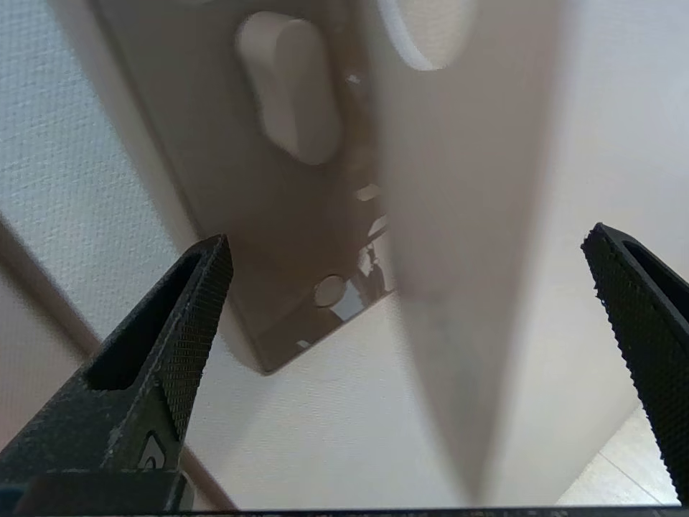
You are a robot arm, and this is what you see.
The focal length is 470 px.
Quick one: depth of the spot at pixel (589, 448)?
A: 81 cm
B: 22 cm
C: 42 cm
A
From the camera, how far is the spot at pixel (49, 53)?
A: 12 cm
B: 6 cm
A
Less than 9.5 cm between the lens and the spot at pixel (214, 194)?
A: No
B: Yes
A
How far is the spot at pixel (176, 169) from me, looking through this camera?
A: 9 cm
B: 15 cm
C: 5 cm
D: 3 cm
B
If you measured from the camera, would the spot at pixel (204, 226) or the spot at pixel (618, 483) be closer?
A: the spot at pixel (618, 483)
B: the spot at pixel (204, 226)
B
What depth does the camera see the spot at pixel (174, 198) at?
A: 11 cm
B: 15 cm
B
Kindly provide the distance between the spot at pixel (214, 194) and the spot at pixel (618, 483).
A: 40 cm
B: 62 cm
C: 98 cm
C
